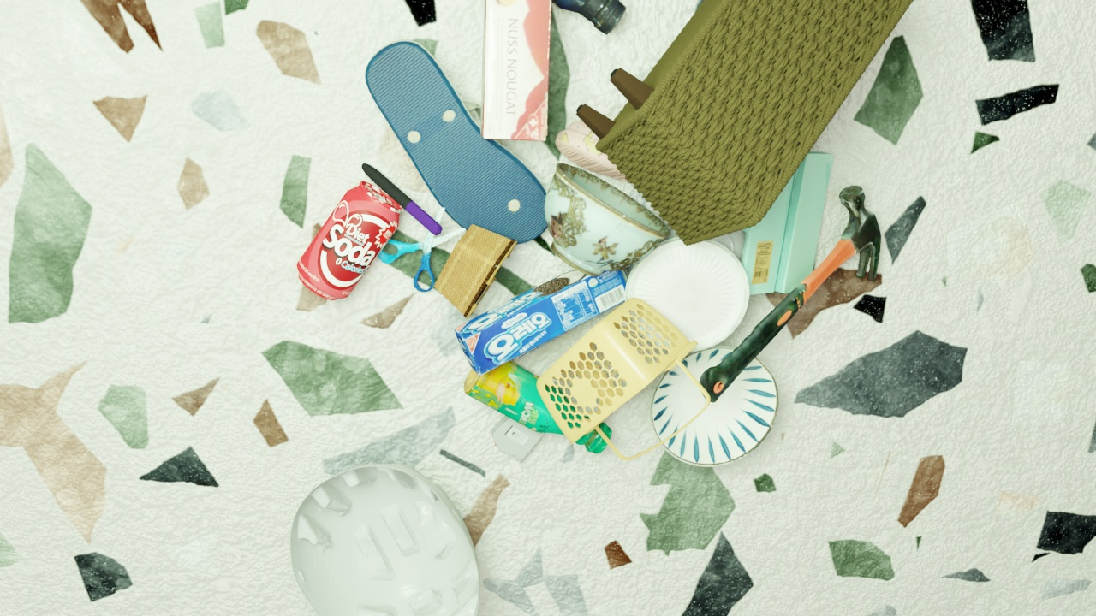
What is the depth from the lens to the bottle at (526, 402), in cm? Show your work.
Edge pixels: (471, 371), (606, 446)
Physical size across the view ≈ 21.0 cm
Size in pixels = √((606 - 471)² + (446 - 371)²) = 154 px
Focal length ≈ 790 px
Depth = focal length · physical size / size in pixels = 790 · 21.0 / 154 = 107.7 cm
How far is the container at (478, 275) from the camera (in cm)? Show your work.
Edge pixels: (494, 232), (450, 303)
Physical size across the view ≈ 10.5 cm
Size in pixels = √((494 - 450)² + (303 - 232)²) = 84 px
Depth = focal length · physical size / size in pixels = 790 · 10.5 / 84 = 98.8 cm
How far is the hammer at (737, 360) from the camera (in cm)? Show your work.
Edge pixels: (863, 200), (710, 401)
Physical size across the view ≈ 32.9 cm
Size in pixels = √((863 - 710)² + (401 - 200)²) = 253 px
Depth = focal length · physical size / size in pixels = 790 · 32.9 / 253 = 102.7 cm
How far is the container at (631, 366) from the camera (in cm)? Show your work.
Edge pixels: (567, 438), (685, 335)
Physical size across the view ≈ 19.8 cm
Size in pixels = √((685 - 567)² + (438 - 335)²) = 157 px
Depth = focal length · physical size / size in pixels = 790 · 19.8 / 157 = 99.6 cm
